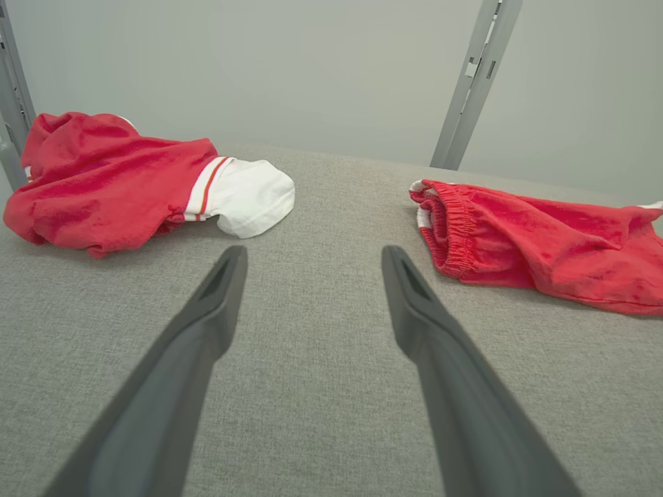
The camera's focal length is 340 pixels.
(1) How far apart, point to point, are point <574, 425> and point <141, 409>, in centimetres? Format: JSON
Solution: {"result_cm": 26.2}
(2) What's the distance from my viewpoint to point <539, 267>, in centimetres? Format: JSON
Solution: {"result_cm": 27.0}
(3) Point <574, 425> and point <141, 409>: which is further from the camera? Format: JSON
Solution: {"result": "point <574, 425>"}
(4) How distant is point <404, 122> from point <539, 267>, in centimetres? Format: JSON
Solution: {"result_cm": 60.0}
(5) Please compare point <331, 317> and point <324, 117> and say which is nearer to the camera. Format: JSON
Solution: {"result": "point <331, 317>"}
